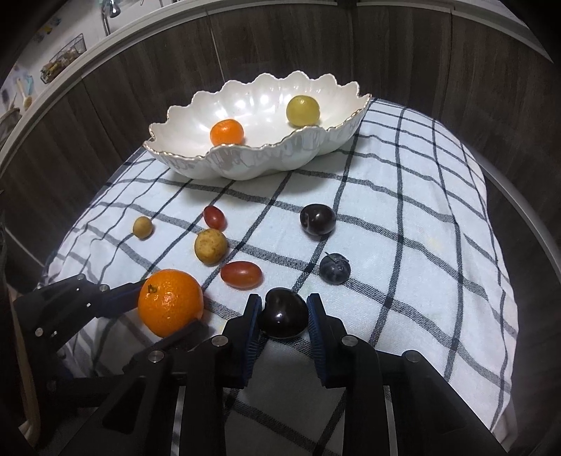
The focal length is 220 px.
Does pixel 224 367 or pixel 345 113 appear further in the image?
pixel 345 113

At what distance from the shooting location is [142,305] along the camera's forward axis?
0.356ft

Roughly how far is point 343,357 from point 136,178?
35.1cm

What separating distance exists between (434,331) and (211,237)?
17.1cm

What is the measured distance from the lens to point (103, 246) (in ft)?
0.634

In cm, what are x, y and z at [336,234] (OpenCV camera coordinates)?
(4.2, -0.6, 16.7)

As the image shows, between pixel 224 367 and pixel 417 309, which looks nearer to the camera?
pixel 224 367

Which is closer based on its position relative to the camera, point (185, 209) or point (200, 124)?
point (185, 209)

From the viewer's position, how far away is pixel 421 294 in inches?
4.91

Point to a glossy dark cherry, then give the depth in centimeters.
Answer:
[284,312], 10.7 centimeters

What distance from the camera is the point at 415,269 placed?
0.136 m

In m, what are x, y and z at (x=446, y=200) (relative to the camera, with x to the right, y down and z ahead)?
(0.159, -0.040, 0.165)

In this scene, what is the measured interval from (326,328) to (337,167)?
0.179 m

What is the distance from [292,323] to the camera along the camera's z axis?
0.351 feet

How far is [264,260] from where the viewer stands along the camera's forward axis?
0.162 metres

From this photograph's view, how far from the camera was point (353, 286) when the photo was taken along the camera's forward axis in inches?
5.49

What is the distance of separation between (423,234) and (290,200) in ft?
0.399

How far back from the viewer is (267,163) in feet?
0.571
